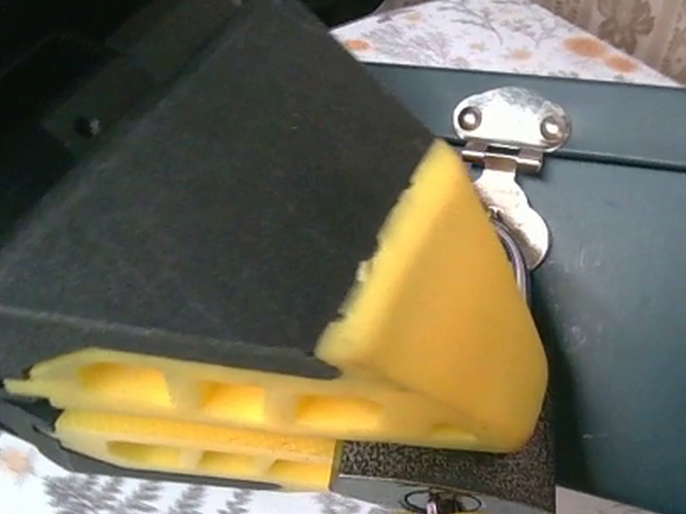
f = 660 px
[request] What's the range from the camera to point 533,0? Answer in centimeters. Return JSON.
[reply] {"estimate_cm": 69.7}
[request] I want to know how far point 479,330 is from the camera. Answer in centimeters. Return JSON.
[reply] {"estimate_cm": 8.2}
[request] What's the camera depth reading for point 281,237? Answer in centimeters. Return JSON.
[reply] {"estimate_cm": 7.4}
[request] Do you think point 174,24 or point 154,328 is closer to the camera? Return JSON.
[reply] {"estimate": "point 154,328"}
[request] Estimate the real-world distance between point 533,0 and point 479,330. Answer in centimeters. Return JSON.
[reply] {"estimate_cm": 70.0}
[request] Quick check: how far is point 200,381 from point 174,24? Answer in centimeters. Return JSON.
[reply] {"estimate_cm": 4.9}
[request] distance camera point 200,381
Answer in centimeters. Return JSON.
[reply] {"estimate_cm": 7.6}
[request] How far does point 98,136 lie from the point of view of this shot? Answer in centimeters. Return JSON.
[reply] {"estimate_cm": 8.4}
